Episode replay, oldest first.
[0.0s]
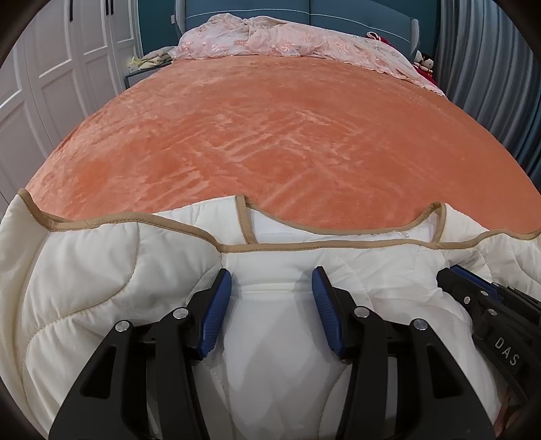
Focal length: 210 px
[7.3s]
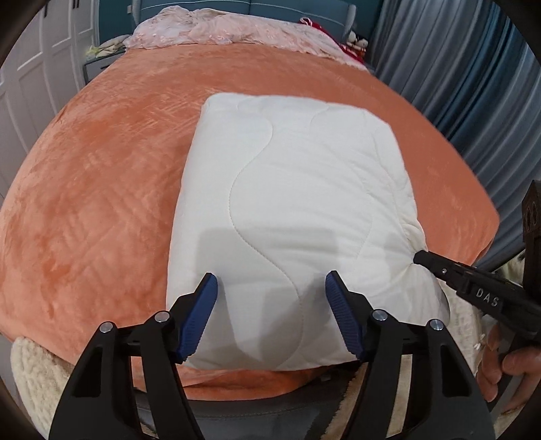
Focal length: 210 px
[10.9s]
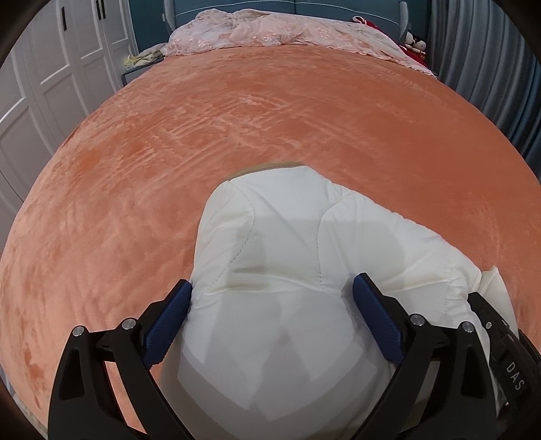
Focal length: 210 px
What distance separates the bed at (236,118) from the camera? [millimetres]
Around 289 mm.

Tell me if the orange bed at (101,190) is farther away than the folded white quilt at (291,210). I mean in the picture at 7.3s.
yes

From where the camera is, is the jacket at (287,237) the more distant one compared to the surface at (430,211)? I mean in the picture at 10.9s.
no

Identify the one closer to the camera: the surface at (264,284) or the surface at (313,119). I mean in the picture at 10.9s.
The surface at (264,284) is nearer the lens.

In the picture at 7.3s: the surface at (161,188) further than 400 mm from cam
no

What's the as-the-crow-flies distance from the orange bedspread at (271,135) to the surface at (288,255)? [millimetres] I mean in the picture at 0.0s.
My estimate is 163 mm.

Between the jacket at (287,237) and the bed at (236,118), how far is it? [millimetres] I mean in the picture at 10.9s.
I get 232 mm.

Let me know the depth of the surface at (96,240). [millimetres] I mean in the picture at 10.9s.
About 170 mm.

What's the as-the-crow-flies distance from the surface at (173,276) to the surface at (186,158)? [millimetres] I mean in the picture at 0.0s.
About 143 mm apart.

